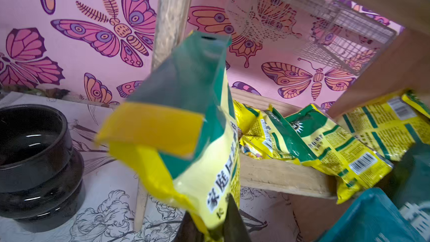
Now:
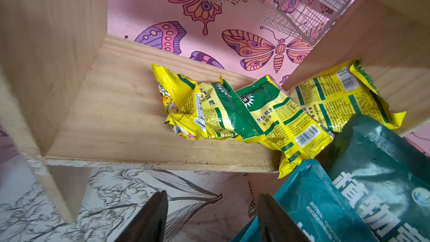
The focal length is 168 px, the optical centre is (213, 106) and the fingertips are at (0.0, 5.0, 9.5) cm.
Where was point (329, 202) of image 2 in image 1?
[401, 236]
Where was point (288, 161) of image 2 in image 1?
[346, 187]
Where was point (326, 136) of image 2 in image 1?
[383, 165]
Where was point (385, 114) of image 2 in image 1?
out of view
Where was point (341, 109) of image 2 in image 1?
[398, 137]
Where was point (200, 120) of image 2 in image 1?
[268, 142]
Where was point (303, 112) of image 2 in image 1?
[355, 140]
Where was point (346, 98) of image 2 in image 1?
[401, 126]
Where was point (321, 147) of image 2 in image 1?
[379, 176]
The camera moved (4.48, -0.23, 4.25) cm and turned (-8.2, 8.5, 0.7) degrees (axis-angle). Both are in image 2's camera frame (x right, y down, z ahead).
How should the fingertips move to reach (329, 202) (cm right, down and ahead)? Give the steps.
In image 1: (401, 236)
Lens distortion: small, but non-square pixels can throw off triangulation
Depth ≈ 19.8 cm
Right of the camera ≈ 13.8 cm
Down from the camera ≈ 10.6 cm
Offset = (right, down, depth) - fingertips = (13.8, 10.6, 19.8) - (0.0, 5.0, 9.5) = (13.8, 5.6, 10.3) cm
Between the fingers? no
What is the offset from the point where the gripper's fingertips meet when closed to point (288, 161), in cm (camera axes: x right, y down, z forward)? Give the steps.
In image 1: (346, 187)
Lens distortion: small
With the camera's turn undone = (346, 187) rotated by (8.2, -8.5, -0.7) degrees = (305, 152)
Parallax in x = 305 - 288 = 17 px
Pixels from centre = 305 - 213 = 92 px
Depth = (focal length · move right - pixels from centre · move ahead) / parallax = (168 · 4.48 - 92 · 4.25) / 17 = (752.64 - 391) / 17 = 361.64 / 17 = 21.3 cm
Right of the camera ≈ 9.5 cm
Down from the camera ≈ 6.5 cm
Offset = (right, down, depth) - fingertips = (9.5, 6.5, 21.3) - (0.0, 5.0, 9.5) = (9.5, 1.5, 11.8) cm
Between the fingers? no
